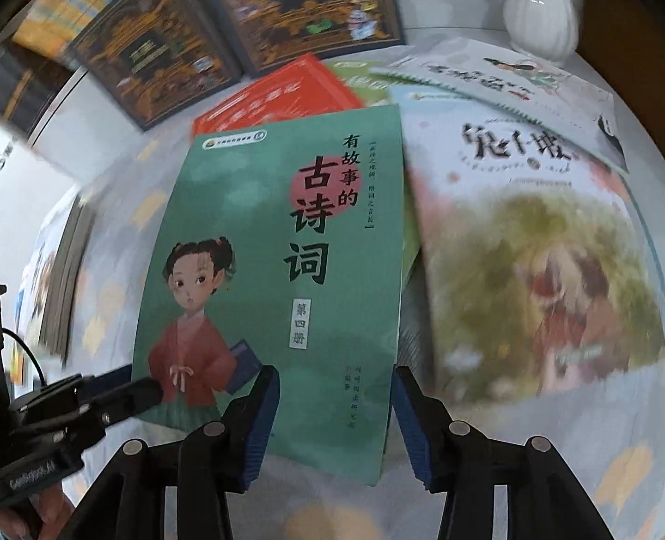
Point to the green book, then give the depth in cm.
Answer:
(281,250), 15.3 cm

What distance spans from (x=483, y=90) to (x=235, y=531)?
1.215 feet

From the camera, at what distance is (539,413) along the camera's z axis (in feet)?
0.338

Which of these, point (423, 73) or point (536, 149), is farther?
point (423, 73)

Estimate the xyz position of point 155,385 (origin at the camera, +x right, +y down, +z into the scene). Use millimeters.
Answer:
(-98, 60, 126)

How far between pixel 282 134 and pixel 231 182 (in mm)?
49

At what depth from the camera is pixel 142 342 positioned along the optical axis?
0.501ft

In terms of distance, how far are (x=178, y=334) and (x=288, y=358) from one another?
7.2 cm

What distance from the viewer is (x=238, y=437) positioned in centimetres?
6.6

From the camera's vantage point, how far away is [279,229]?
157mm

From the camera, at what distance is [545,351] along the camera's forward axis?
0.354 feet

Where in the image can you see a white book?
(513, 80)

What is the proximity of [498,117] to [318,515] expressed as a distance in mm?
285

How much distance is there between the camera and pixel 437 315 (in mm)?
128

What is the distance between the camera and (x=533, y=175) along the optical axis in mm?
141

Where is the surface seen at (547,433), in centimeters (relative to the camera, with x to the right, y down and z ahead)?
(11.2, 8.0, 9.7)

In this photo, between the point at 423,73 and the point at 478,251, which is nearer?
the point at 478,251

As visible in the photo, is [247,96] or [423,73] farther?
[247,96]

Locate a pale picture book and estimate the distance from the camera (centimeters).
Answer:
(535,250), 12.6 centimeters

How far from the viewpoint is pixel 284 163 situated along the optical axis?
17.2cm
